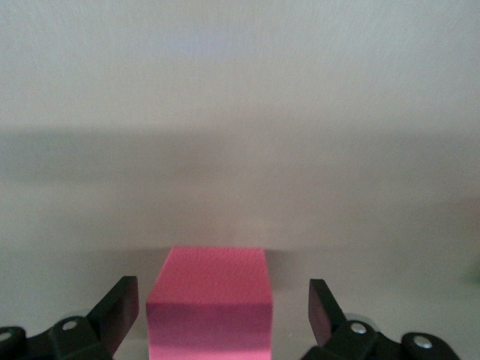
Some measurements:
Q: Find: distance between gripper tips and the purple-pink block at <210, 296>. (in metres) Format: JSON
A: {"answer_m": 0.033}
